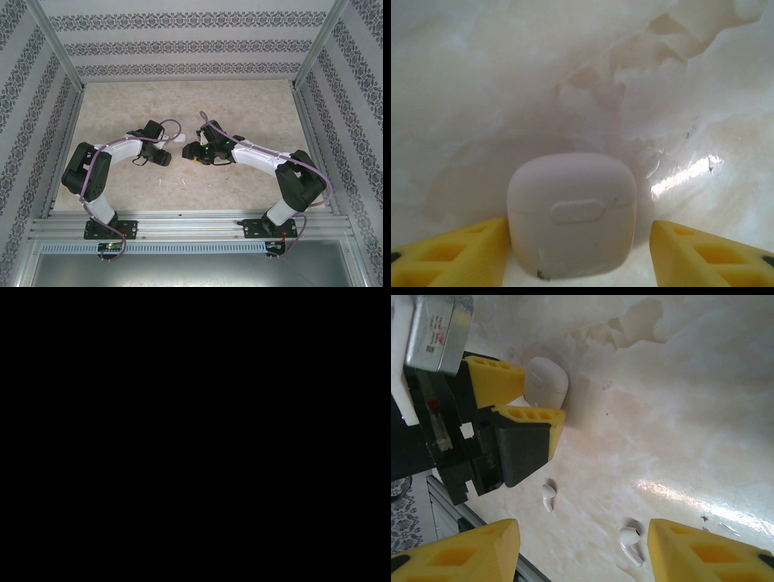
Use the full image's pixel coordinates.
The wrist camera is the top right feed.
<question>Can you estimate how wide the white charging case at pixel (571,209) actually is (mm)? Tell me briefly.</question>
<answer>I'd estimate 43 mm.</answer>
